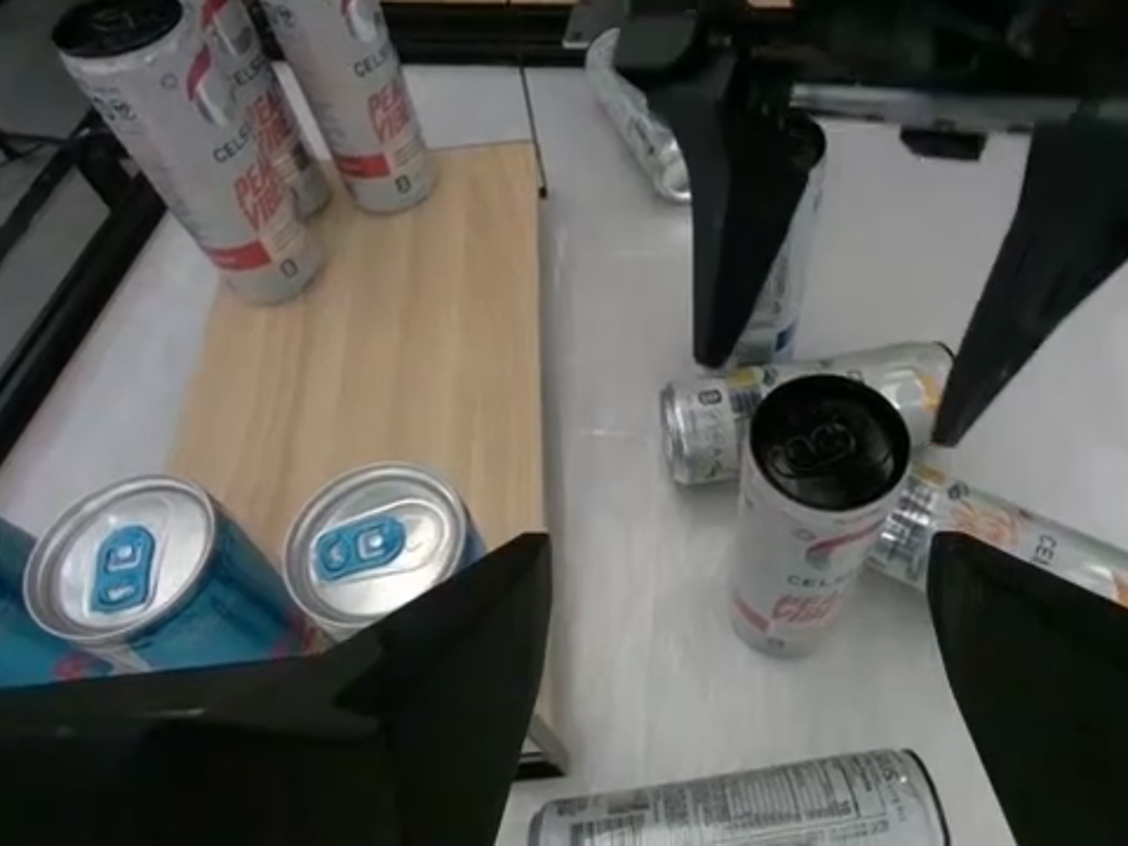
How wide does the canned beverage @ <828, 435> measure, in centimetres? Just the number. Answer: 4.8
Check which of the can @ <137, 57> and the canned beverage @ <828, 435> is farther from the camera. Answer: can
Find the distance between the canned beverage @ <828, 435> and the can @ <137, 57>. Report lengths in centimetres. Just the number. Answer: 32.6
